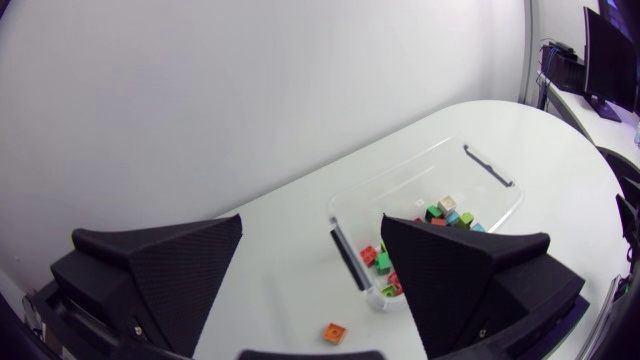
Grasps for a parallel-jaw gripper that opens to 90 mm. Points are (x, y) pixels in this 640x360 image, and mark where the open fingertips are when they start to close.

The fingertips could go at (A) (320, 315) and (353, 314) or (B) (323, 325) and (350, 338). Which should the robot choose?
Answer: B

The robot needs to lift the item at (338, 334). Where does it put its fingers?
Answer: [[322, 327], [349, 339]]

